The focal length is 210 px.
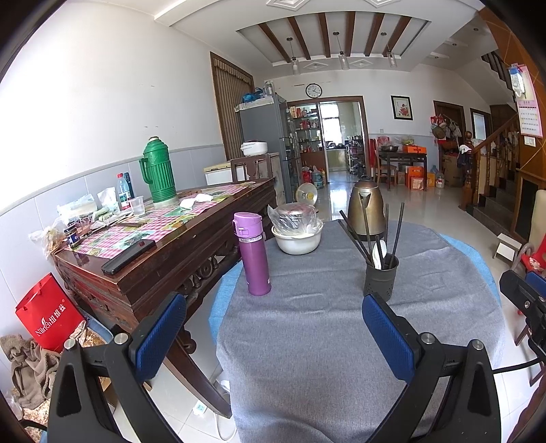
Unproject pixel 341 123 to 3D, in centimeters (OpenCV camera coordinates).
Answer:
(158.6, -251.1, 412.2)

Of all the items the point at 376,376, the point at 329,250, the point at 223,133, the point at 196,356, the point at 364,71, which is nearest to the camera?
the point at 376,376

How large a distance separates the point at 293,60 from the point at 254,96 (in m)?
0.898

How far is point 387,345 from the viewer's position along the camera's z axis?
0.252ft

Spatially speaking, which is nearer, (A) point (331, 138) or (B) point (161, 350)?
(B) point (161, 350)

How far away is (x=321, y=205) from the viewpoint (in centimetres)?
317.2

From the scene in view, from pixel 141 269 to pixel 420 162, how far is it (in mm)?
4635

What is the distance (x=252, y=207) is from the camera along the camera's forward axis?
89.1 cm

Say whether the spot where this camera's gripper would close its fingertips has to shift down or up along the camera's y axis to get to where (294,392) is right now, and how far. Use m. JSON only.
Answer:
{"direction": "down", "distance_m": 0.233}

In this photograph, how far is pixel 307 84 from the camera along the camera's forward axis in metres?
3.707

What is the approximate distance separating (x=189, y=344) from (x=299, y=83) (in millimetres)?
4944

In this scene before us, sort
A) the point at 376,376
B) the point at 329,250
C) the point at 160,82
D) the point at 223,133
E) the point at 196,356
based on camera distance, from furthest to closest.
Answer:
the point at 223,133, the point at 160,82, the point at 329,250, the point at 196,356, the point at 376,376

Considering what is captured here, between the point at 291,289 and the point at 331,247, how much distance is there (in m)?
0.253

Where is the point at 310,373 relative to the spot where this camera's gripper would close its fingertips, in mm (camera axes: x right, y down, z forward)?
(69, 215, 178)

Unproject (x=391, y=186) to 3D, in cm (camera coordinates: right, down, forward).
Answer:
(245.8, -97.2, 372.7)

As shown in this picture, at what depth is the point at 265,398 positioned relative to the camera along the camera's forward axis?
27.3cm

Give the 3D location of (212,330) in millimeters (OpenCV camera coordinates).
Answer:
(-143, 233, 449)

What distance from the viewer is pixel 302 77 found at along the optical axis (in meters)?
3.650

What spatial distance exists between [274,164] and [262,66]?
8.011 ft

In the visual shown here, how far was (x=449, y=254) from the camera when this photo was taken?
514mm

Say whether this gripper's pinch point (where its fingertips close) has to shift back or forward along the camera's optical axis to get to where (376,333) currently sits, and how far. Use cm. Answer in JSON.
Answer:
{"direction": "back", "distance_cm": 4.1}

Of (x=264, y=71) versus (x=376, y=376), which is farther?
(x=264, y=71)

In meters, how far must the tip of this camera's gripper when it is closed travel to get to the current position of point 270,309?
0.385

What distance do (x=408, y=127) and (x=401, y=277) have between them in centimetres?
462.7

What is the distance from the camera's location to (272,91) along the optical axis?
8.480 feet

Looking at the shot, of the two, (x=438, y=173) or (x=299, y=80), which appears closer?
(x=438, y=173)

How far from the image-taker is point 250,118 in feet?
9.163
